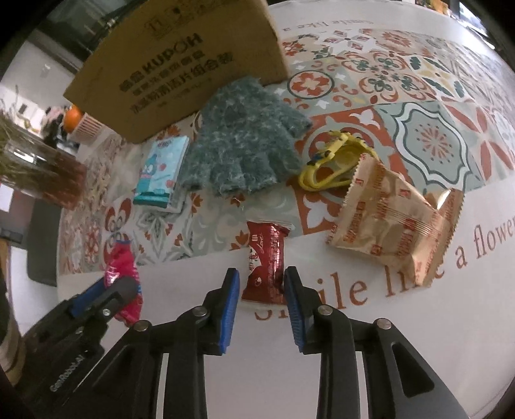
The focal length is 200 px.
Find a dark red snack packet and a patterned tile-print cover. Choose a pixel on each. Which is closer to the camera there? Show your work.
Dark red snack packet: at (263, 288), depth ≈ 11.2 cm
Patterned tile-print cover: at (354, 79), depth ≈ 15.1 cm
Compare the depths: 11.2 < 15.1
Closer: dark red snack packet
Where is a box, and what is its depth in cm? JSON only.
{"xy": [179, 72], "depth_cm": 14.2}
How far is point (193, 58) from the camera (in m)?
0.130
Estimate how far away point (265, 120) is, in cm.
13.7
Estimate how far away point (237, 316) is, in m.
0.138
